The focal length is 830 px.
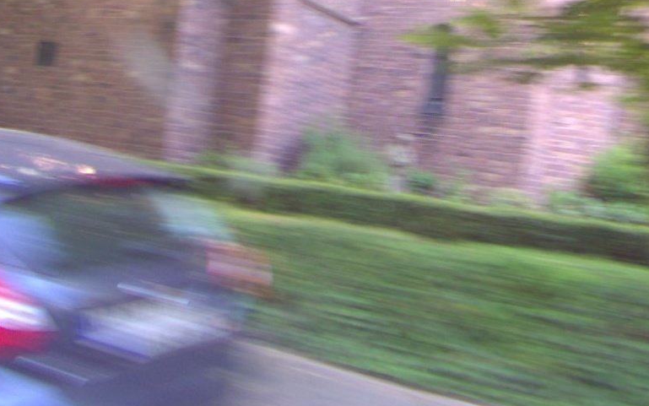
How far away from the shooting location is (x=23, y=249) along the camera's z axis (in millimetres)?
2947

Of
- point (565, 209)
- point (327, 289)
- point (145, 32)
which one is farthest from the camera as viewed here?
point (145, 32)

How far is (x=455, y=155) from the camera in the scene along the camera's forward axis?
62.4ft

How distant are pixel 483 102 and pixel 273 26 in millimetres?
5412

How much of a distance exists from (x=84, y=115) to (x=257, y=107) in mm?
4758

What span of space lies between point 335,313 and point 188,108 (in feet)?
35.4

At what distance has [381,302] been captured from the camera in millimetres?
5646

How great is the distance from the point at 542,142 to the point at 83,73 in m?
10.4

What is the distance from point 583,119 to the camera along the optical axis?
19.3 meters

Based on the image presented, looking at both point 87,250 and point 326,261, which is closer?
point 87,250

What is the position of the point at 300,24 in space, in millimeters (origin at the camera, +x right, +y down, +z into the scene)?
(-524, -3857, 18679)

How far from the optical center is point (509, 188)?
17.5m

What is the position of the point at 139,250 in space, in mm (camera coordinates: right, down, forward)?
(-729, 178, 3311)

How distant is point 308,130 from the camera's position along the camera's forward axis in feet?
59.8

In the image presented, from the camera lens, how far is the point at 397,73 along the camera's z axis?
782 inches

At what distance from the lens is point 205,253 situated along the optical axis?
141 inches

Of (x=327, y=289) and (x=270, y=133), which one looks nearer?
(x=327, y=289)

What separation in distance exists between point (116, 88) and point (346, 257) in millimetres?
13493

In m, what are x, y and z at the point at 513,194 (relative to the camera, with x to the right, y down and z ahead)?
(3.91, -0.16, 17.14)

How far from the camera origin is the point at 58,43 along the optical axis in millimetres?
19161

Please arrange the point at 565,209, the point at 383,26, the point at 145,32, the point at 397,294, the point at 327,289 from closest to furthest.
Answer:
the point at 397,294 < the point at 327,289 < the point at 565,209 < the point at 145,32 < the point at 383,26

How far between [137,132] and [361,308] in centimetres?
1287
